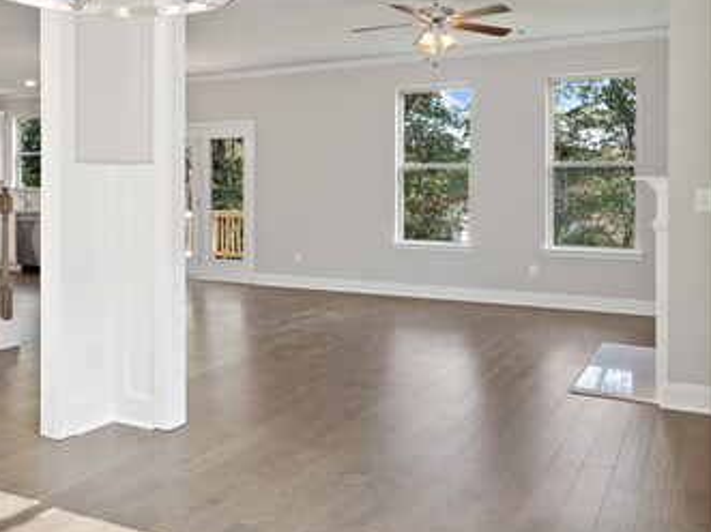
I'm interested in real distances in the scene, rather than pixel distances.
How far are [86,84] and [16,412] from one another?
181cm

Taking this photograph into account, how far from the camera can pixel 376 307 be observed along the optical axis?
304 inches

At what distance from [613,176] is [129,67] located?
5487 mm

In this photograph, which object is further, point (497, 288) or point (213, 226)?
point (213, 226)

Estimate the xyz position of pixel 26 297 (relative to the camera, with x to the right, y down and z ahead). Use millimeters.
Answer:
(-3637, 343, 8009)

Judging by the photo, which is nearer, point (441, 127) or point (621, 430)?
point (621, 430)

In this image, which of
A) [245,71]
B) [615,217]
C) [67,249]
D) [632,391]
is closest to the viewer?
[67,249]

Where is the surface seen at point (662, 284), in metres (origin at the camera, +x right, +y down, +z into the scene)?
(1.73, 0.09, 4.43)

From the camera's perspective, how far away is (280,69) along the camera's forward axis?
29.5ft

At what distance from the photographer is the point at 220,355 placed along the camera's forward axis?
544 cm

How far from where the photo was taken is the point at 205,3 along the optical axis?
6.85 feet

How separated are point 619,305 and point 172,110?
5.49m

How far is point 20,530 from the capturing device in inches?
102

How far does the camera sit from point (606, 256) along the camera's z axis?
7.65 m

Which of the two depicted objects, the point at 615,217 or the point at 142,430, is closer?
the point at 142,430

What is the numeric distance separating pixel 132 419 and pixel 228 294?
470cm

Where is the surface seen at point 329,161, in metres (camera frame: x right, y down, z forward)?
(-0.32, -1.27, 8.91)

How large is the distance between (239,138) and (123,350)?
6.12 m

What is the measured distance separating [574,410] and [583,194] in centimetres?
397

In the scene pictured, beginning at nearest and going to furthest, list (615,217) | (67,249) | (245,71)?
(67,249) < (615,217) < (245,71)

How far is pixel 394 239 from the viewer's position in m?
8.63

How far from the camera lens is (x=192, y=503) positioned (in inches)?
114

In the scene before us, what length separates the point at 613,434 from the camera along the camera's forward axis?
3.90 meters
